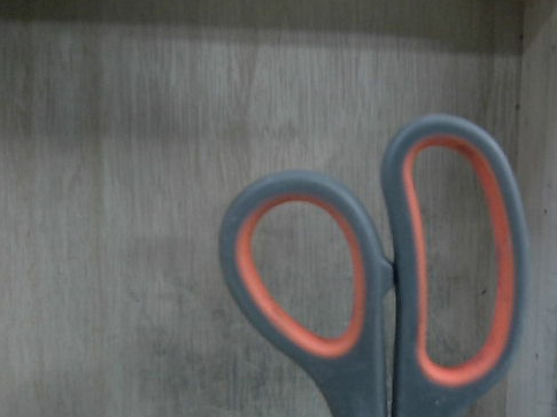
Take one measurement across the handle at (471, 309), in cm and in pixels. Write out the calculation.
Actual size ≈ 3.5 cm
Endpoints: (398, 312), (522, 308)
Size in the image = sqrt((522 - 398)^2 + (312 - 308)^2) = 124 px
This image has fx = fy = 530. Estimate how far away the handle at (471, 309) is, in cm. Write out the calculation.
Distance = focal length * actual size / size in the image = 530 * 3.5 / 124 = 15.0 cm
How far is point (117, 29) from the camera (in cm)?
18.2
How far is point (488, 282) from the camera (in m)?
0.208
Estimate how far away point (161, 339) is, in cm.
19.7
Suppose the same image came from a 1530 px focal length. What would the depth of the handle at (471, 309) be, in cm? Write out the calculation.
Distance = focal length * actual size / size in the image = 1530 * 3.5 / 124 = 43.2 cm
